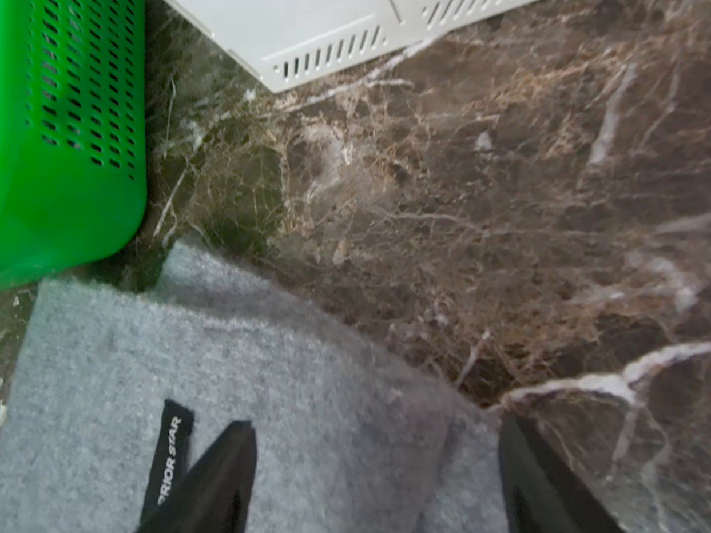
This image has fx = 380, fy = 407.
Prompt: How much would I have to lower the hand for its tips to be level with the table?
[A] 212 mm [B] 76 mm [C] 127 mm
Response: B

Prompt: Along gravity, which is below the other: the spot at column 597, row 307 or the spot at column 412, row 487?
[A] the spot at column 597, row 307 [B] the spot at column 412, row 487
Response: A

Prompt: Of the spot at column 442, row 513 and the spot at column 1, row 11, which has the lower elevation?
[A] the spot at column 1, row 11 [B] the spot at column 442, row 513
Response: B

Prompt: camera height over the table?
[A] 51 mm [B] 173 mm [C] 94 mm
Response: B

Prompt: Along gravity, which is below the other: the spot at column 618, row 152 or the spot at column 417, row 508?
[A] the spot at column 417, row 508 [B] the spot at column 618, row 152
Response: B

